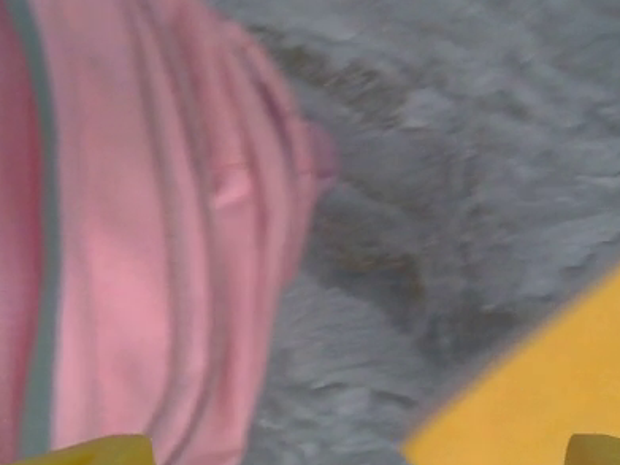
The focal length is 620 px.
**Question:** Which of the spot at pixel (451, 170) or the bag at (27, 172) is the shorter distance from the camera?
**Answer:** The bag at (27, 172)

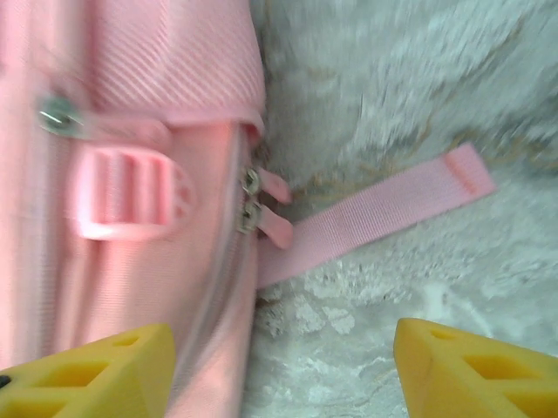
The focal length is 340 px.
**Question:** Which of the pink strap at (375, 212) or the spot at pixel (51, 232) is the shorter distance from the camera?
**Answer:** The spot at pixel (51, 232)

